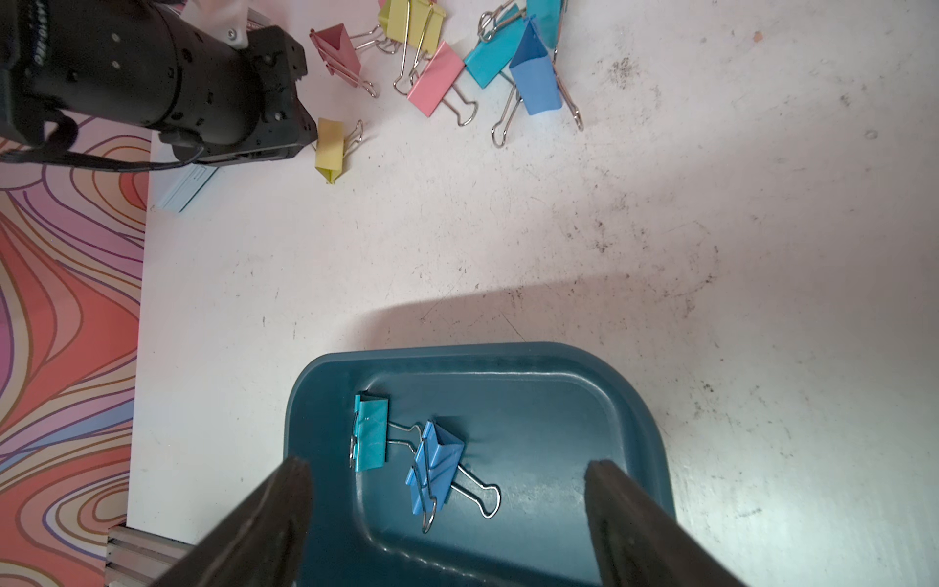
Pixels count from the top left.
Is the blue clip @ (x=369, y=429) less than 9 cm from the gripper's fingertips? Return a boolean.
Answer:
False
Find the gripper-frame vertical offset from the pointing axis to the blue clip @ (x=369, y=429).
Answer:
Down 12.4 cm
